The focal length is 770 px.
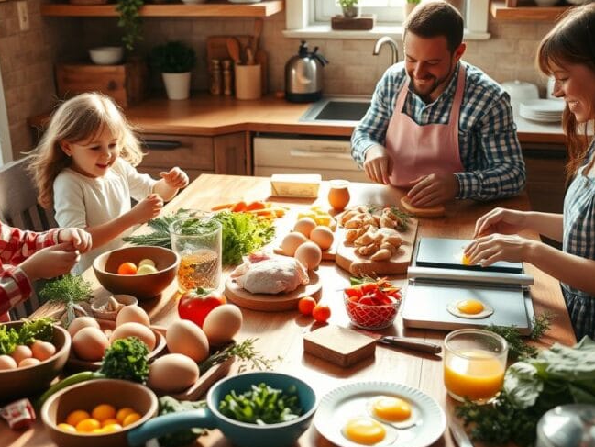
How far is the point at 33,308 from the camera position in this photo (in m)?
2.18

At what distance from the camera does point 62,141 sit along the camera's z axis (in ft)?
6.67

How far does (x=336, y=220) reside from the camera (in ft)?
6.79

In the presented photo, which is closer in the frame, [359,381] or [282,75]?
[359,381]

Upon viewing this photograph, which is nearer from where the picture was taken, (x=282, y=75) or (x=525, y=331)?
(x=525, y=331)

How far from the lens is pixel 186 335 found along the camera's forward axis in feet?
4.38

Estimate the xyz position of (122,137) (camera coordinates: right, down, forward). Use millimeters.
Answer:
(-480, -236, 2105)

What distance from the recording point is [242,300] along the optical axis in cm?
162

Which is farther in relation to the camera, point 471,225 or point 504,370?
point 471,225

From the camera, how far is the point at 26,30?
3.34 metres

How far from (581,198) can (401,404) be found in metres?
0.74

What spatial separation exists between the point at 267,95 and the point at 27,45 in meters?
1.13

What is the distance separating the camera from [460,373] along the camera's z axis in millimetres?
1263

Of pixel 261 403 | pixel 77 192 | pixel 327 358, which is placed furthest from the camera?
pixel 77 192

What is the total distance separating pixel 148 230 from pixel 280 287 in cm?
56

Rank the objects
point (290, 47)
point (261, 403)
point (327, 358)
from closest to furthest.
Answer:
point (261, 403)
point (327, 358)
point (290, 47)

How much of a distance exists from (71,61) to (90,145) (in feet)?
6.31

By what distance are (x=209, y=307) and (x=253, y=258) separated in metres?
0.28

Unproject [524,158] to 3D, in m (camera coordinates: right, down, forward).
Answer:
(0.90, -0.26, 3.08)

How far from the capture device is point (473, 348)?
1305 mm

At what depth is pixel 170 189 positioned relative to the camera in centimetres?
220

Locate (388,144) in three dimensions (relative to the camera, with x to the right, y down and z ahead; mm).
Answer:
(298, -259, 2540)

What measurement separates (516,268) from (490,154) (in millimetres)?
709
